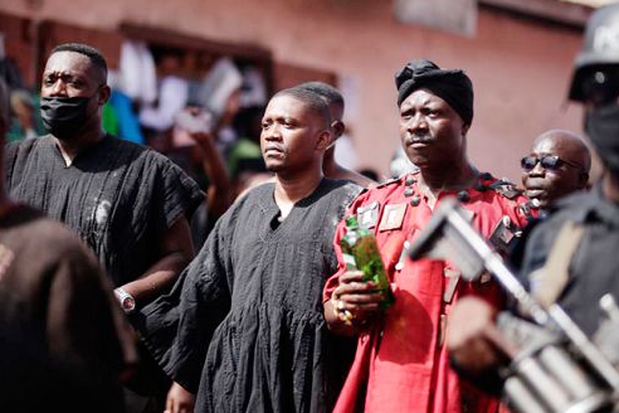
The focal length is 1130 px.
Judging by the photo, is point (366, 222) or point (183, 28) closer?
point (366, 222)

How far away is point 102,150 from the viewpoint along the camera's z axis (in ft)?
18.4

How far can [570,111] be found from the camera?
52.7 feet

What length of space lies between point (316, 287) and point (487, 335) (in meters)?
2.11

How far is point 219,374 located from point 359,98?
7.93 metres

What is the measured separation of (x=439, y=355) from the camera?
4.40 m

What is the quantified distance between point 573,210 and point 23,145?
3445 mm

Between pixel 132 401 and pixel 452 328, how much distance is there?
275 cm

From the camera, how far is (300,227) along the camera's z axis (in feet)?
17.1

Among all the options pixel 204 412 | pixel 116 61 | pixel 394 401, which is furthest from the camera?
pixel 116 61

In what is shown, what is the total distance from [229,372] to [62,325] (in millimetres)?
2439

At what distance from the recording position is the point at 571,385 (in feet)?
8.86

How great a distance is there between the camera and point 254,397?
5.03m

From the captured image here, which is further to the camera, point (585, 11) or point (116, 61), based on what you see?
point (585, 11)

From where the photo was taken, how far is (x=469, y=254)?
3.16 m

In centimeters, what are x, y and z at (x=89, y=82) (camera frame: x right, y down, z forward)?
(-108, -61, 554)

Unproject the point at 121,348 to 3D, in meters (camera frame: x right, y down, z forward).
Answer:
(-0.49, 0.37, 2.93)

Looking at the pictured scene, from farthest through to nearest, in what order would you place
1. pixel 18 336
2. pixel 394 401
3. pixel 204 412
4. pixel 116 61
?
pixel 116 61
pixel 204 412
pixel 394 401
pixel 18 336

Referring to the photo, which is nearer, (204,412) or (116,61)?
(204,412)

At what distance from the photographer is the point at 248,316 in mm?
5125

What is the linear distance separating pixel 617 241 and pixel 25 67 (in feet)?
24.0

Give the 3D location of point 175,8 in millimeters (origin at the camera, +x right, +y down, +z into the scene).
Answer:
(-1290, -1908, 10846)

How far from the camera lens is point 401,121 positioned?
4765mm
